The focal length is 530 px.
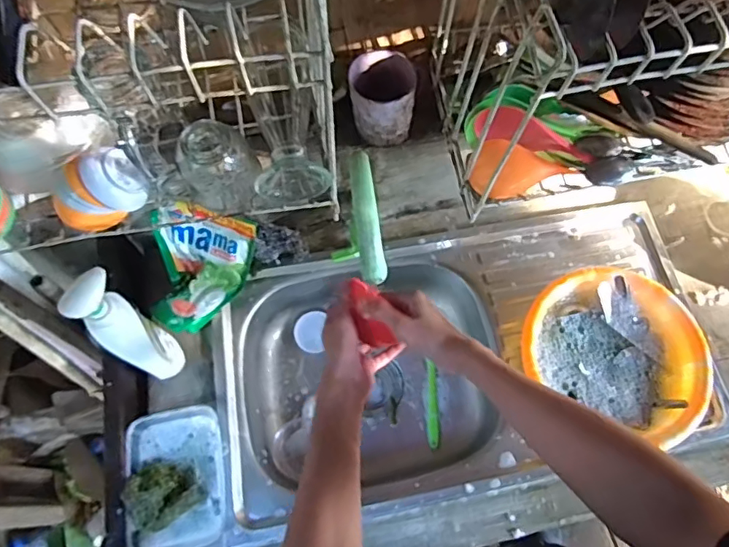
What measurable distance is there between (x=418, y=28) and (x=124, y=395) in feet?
2.112

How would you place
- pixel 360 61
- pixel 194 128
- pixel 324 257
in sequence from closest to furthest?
1. pixel 194 128
2. pixel 360 61
3. pixel 324 257

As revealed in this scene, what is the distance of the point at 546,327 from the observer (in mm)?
772

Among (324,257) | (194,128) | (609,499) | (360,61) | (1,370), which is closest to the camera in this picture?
(609,499)

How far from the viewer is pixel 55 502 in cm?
120.3

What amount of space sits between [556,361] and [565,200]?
31.4cm

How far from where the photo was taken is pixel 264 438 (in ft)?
2.810

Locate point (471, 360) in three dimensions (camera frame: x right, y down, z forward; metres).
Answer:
(0.111, 0.089, 0.540)

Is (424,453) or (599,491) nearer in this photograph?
(599,491)

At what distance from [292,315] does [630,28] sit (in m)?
0.700

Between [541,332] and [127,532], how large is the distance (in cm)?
60.4

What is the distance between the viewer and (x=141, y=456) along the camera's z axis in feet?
2.504

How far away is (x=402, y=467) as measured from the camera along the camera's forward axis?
871 mm

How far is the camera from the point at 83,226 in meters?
0.568

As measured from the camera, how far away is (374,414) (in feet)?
2.998

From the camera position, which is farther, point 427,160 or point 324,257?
point 324,257

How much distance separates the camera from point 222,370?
2.700ft

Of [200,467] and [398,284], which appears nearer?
[200,467]

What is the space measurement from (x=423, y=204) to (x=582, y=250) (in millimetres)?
284

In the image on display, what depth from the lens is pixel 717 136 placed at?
1.953 ft

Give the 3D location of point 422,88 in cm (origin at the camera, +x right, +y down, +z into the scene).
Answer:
(8.2, -25.4, 71.8)

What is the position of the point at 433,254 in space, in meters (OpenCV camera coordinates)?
(0.117, -0.032, 0.880)

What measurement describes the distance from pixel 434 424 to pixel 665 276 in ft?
1.498
